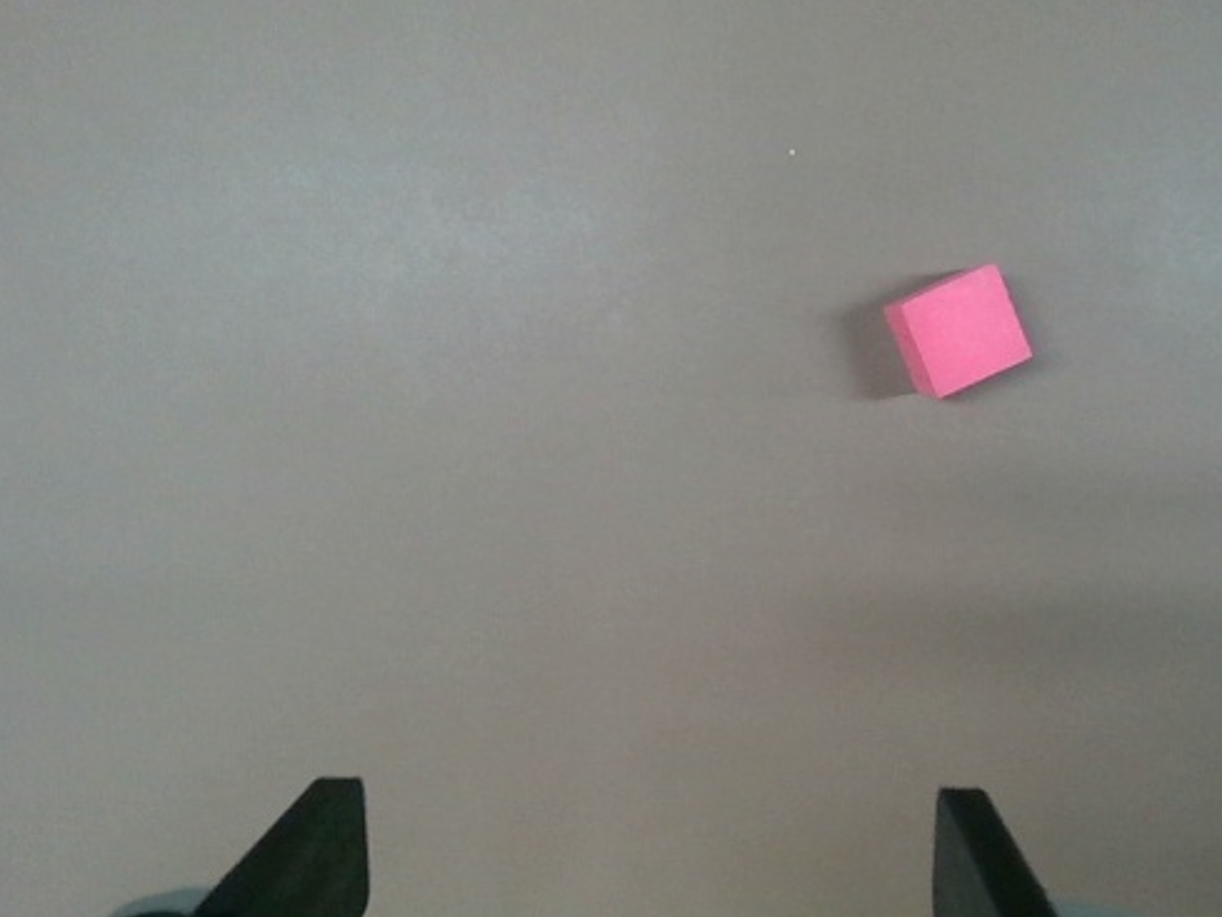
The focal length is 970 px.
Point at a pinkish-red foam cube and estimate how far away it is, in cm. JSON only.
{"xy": [958, 328], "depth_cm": 55.5}
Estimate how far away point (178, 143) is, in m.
0.606
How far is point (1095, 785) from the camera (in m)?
0.655
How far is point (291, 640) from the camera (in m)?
0.653
